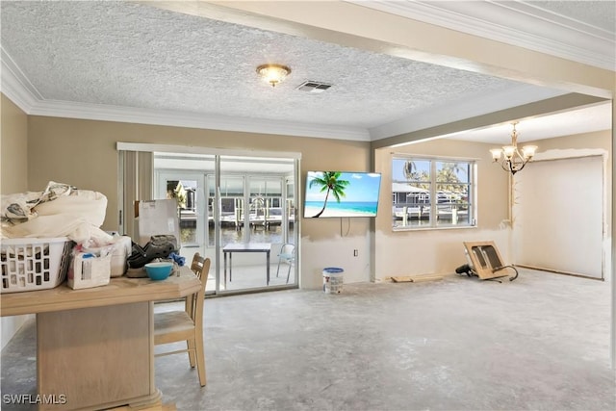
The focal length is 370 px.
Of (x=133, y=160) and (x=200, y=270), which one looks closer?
(x=200, y=270)

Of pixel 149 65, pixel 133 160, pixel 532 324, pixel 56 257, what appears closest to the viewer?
pixel 56 257

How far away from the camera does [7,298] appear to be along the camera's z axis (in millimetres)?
1463

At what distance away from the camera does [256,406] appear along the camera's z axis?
7.88ft

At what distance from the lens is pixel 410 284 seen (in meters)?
5.88

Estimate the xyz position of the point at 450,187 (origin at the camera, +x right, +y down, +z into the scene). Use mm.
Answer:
(2687, -344, 6953)

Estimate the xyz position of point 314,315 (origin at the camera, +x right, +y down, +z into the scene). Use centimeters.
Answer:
(7, 128, 431)

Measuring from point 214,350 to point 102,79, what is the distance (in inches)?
107

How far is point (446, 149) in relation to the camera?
6699mm

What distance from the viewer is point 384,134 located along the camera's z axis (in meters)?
5.72

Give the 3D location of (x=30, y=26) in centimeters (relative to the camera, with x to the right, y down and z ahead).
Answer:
(-185, -120, 247)

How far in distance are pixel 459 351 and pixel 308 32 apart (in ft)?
9.49

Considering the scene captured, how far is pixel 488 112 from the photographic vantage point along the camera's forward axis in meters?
4.21

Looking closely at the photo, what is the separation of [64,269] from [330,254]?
4437 millimetres

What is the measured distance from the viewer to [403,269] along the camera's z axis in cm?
630

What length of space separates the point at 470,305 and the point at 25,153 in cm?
552

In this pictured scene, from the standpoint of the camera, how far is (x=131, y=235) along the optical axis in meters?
4.63

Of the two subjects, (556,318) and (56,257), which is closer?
(56,257)

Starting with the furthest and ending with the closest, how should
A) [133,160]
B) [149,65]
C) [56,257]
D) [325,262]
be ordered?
[325,262] > [133,160] > [149,65] > [56,257]

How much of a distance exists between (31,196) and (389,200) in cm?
524

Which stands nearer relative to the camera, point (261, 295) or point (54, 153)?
point (54, 153)

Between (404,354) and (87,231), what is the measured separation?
264cm

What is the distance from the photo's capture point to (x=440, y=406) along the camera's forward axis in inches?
94.3
